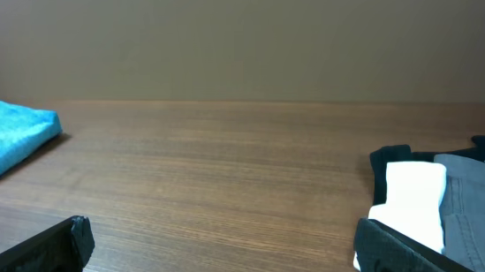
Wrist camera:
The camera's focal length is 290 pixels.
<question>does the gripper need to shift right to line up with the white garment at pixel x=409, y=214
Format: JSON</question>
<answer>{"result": true}</answer>
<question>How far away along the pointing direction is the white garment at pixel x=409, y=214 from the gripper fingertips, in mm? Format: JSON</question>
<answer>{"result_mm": 150}</answer>
